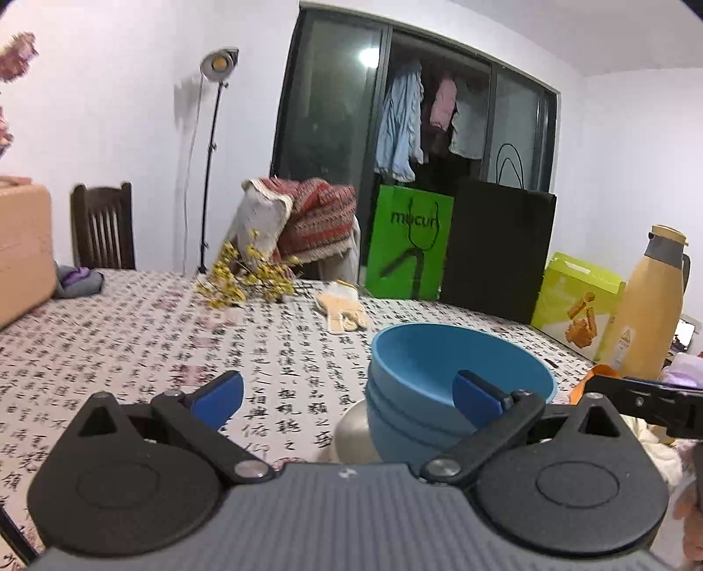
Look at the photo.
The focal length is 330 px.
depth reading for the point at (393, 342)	291 millimeters
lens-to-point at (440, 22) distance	1877 millimeters
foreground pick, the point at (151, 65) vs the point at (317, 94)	the point at (151, 65)
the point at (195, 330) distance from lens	509 millimeters
